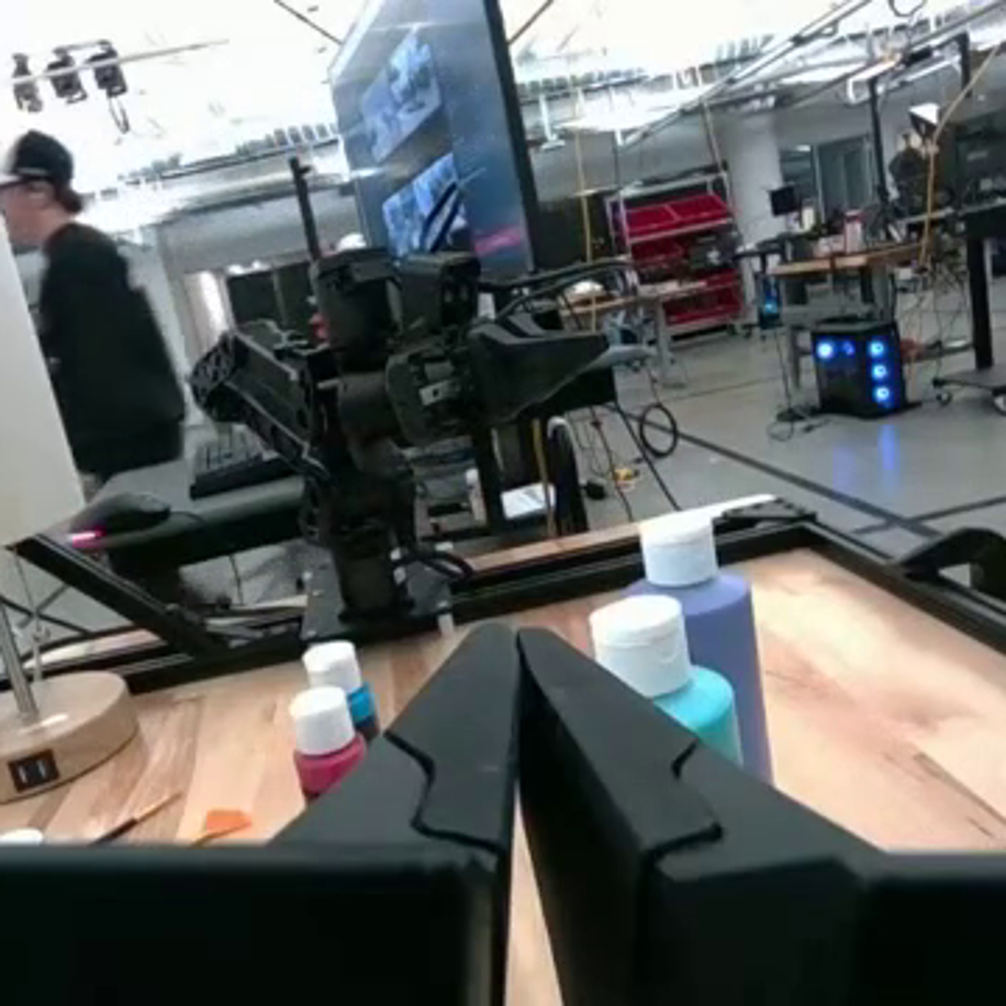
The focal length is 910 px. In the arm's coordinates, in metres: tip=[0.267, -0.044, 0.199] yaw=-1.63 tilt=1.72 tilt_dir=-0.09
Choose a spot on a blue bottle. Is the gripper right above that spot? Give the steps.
Blue bottle: at (713, 596)
Spot straight below the gripper: below the image
Gap right in the image ≈ 0.080 m
Gap up in the image ≈ 0.222 m
Image right, in the arm's axes = (cos(yaw), sin(yaw)) = (cos(-1.63), sin(-1.63)) = (-0.059, -0.998)
Image up, in the arm's axes = (-sin(yaw), cos(yaw)) = (0.998, -0.059)
Move = gap right × image right + gap up × image up = 0.080 × (-0.059, -0.998) + 0.222 × (0.998, -0.059) = (0.217, -0.093) m
Target = tip + move = (0.267, -0.044) + (0.217, -0.093) = (0.484, -0.137) m
Distance to move = √(0.217² + (-0.093)²) = 0.236 m
Lined up (within 0.02 m)? 0.236 ≥ 0.02, so no
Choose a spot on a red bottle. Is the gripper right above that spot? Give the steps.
Red bottle: at (328, 741)
Spot straight below the gripper: below the image
Gap right in the image ≈ -0.085 m
Gap up in the image ≈ 0.273 m
Image right, in the arm's axes = (cos(yaw), sin(yaw)) = (cos(-1.63), sin(-1.63)) = (-0.059, -0.998)
Image up, in the arm's axes = (-sin(yaw), cos(yaw)) = (0.998, -0.059)
Move = gap right × image right + gap up × image up = -0.085 × (-0.059, -0.998) + 0.273 × (0.998, -0.059) = (0.277, 0.069) m
Target = tip + move = (0.267, -0.044) + (0.277, 0.069) = (0.544, 0.025) m
Distance to move = √(0.277² + 0.069²) = 0.285 m
Lined up (within 0.02 m)? 0.285 ≥ 0.02, so no
